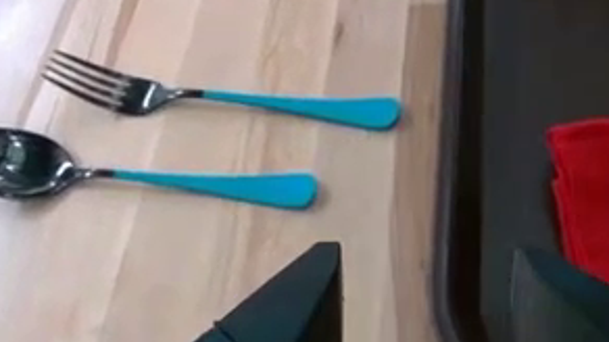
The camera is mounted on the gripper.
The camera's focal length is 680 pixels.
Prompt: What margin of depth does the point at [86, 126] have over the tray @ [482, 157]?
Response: The distance from the camera to the point at [86, 126] exceeds that to the tray @ [482, 157] by 6.9 centimeters.

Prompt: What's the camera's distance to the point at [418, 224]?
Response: The range from the camera to the point at [418, 224] is 32.2 centimeters.

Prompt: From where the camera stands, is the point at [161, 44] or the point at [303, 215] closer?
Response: Of the point at [303, 215] and the point at [161, 44], the one nearer the lens is the point at [303, 215].

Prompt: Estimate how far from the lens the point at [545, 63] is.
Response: The point at [545, 63] appears at a camera distance of 35.3 centimeters.

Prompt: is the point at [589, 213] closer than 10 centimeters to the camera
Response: No.

